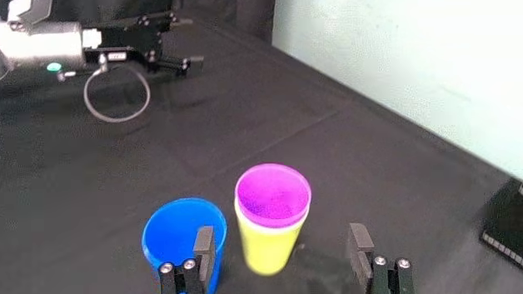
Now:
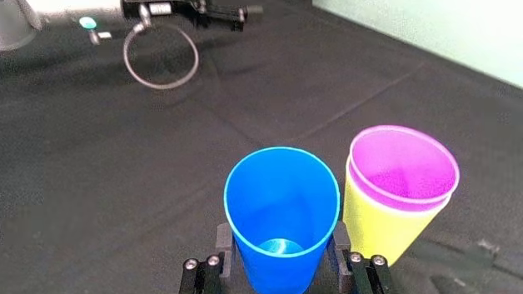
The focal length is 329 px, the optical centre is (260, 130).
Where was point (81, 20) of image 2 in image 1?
[47, 65]
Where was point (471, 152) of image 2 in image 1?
[367, 182]
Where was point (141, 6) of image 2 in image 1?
[101, 54]
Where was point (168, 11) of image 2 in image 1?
[124, 58]
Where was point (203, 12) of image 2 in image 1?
[152, 61]
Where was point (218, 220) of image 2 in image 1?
hidden
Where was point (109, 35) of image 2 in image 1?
[74, 73]
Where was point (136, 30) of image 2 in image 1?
[94, 74]
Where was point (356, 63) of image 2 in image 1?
[292, 101]
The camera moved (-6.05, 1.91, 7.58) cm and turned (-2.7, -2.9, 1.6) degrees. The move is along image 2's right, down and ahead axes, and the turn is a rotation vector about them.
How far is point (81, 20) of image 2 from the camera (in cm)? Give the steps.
Same point in image 1: (47, 65)
Lens distortion: small
Without the rotation = (47, 65) rotated by (2.7, 2.9, -1.6) degrees = (66, 57)
Shift in y = 57 − 20 = 37 px
Pixels from centre = 57 − 130 = -73 px
Depth = (focal length × move down − pixels from centre × move ahead) / shift = (329 × 1.91 − (-73) × 7.58) / 37 = (628.39 − (-553.34)) / 37 = 1181.73 / 37 = 31.9 cm
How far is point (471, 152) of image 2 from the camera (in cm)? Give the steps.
Same point in image 1: (367, 182)
Lens distortion: small
Without the rotation = (367, 182) rotated by (2.7, 2.9, -1.6) degrees = (386, 164)
Shift in x = 386 − 471 = -85 px
Pixels from centre = 386 − 260 = 126 px
Depth = (focal length × move right − pixels from centre × move ahead) / shift = (329 × (-6.05) − 126 × 7.58) / (-85) = (-1990.45 − 955.08) / (-85) = -2945.53 / (-85) = 34.7 cm
